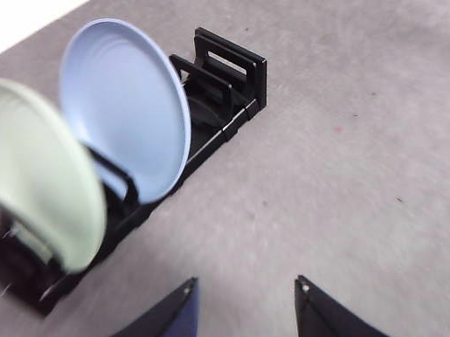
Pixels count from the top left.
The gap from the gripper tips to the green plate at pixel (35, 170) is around 368mm.
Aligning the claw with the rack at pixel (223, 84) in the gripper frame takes 30mm left and 46mm up.
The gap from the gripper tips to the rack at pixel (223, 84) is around 407mm.
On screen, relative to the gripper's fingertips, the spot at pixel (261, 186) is higher.
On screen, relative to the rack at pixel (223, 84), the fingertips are lower.
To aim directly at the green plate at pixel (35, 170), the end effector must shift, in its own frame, down.
